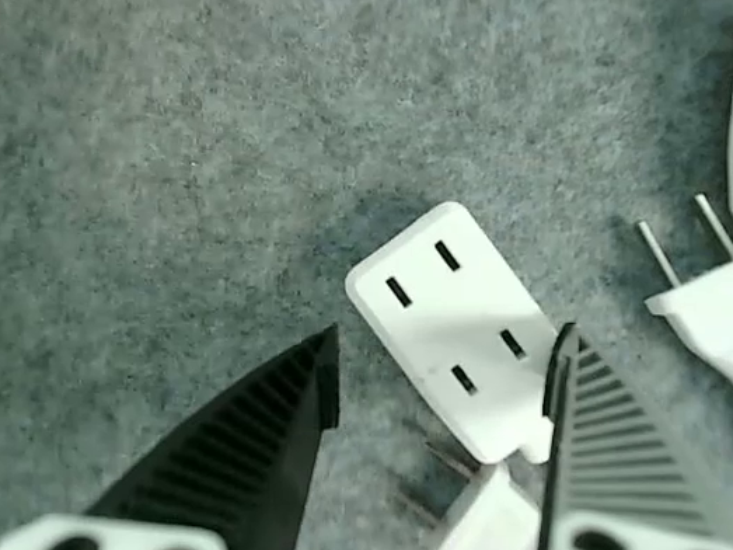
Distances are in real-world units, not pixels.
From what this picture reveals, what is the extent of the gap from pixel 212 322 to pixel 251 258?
0.017 meters

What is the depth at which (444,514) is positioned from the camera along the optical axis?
0.453ft

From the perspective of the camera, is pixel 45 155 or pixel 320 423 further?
pixel 45 155

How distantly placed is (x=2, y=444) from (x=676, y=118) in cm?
16.7

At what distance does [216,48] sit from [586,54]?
7.8 cm

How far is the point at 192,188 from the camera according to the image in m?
0.140

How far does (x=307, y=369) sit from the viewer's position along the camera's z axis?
0.390ft

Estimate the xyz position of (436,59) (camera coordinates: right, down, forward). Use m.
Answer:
(0.014, -0.045, 0.130)

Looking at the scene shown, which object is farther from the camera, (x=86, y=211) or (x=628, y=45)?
(x=86, y=211)

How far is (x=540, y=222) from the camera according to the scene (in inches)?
5.08

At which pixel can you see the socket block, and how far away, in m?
(460, 326), 0.126 m

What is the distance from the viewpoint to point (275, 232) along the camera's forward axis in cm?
13.8

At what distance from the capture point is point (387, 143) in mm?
133

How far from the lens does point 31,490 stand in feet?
0.504

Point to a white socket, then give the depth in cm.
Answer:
[446,299], 12.5 cm

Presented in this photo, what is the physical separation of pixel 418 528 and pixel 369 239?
0.063 metres

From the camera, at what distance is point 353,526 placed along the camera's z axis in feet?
0.464

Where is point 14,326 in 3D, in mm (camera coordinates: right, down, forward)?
(-83, 12, 151)
